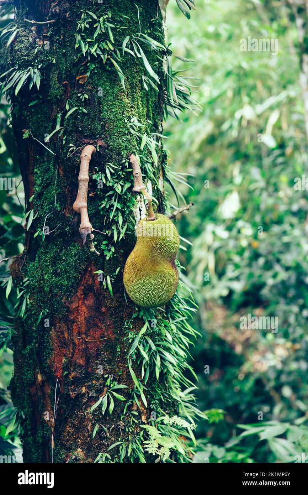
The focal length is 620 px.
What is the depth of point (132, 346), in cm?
174.9
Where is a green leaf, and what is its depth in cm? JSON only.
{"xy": [148, 66], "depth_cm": 181.3}
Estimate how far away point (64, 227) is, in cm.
179.0
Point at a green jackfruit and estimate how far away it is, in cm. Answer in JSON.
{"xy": [153, 264], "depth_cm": 174.7}
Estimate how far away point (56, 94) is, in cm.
180.7
